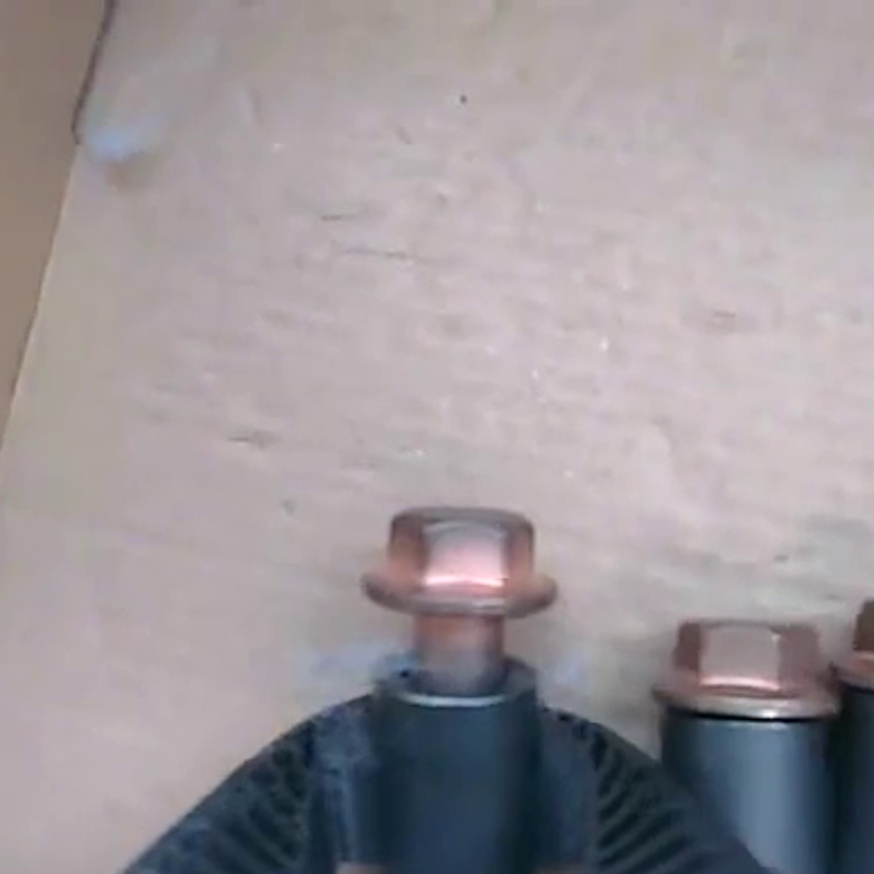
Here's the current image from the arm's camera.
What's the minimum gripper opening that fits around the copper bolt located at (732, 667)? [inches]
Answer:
0.4 inches.
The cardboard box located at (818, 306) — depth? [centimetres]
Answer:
13.3 centimetres.
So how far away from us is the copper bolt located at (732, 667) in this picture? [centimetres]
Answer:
11.2 centimetres.
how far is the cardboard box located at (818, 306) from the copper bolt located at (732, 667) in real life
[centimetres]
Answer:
5.2 centimetres.
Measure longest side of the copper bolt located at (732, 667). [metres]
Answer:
0.018 metres.
